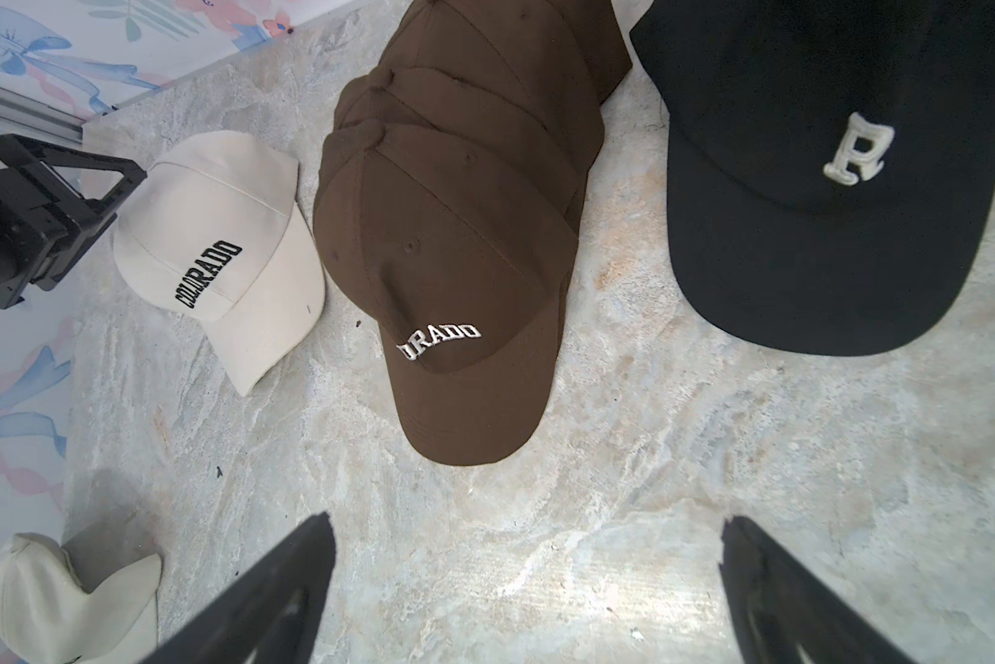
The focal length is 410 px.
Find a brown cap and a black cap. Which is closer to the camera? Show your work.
Brown cap: pixel (464, 142), depth ≈ 22.5 cm
Black cap: pixel (848, 63), depth ≈ 19.2 cm
Depths: 19.2 < 22.5
Answer: black cap
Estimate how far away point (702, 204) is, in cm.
27.0
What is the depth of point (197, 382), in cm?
46.3
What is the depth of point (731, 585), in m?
0.091
